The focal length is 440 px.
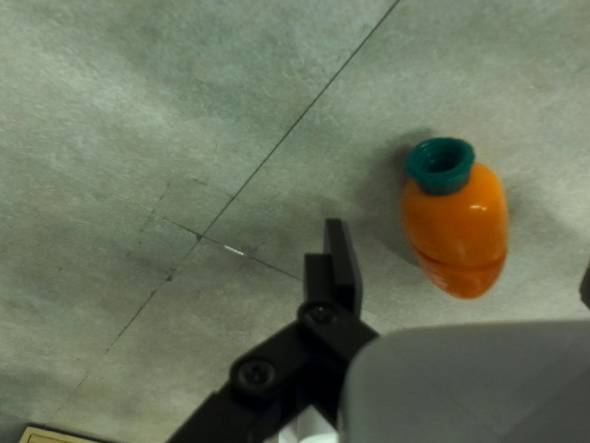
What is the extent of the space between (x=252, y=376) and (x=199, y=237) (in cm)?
11.4

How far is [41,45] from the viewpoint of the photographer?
0.452 ft

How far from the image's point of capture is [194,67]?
14.2 cm

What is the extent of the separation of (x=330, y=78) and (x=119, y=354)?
23.4 centimetres

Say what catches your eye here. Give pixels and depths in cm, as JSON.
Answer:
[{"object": "toy carrot", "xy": [459, 221], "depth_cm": 15.2}]

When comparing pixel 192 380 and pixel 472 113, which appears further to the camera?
pixel 192 380

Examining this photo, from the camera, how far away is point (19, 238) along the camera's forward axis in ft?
0.67

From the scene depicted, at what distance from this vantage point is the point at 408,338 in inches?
3.15

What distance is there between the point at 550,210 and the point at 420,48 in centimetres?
9.5

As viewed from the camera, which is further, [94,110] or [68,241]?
[68,241]

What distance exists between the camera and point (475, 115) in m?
0.15

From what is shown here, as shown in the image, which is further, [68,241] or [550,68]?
[68,241]

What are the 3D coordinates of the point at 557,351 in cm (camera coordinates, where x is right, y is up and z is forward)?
(4.5, -2.2, 7.7)

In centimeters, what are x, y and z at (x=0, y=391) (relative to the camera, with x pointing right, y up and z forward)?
(-23.2, -13.4, 33.6)

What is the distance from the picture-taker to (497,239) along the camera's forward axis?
15.8cm

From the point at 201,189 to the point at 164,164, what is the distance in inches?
0.72

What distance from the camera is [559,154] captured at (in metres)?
0.16

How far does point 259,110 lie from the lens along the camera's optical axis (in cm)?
15.3
